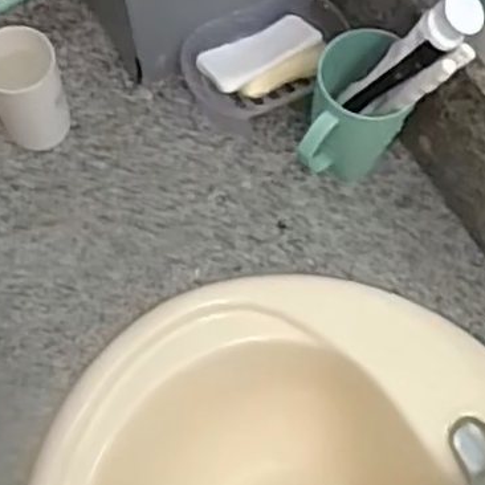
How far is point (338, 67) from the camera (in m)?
0.649
